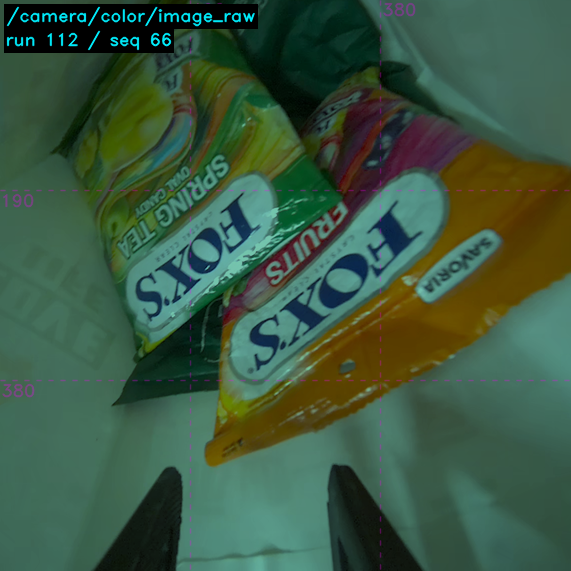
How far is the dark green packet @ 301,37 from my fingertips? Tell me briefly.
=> I'd put it at 209 millimetres.
